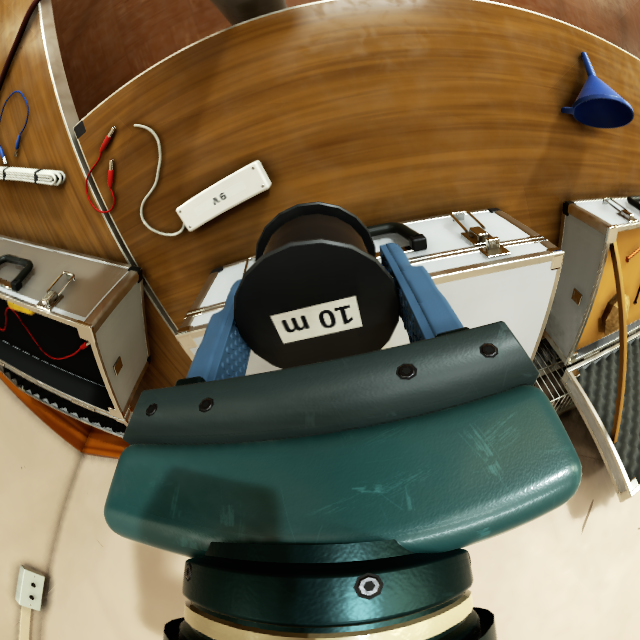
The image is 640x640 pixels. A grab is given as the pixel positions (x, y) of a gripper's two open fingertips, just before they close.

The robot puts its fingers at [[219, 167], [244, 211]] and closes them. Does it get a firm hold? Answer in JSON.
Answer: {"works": true}

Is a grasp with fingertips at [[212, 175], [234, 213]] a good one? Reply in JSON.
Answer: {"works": true}

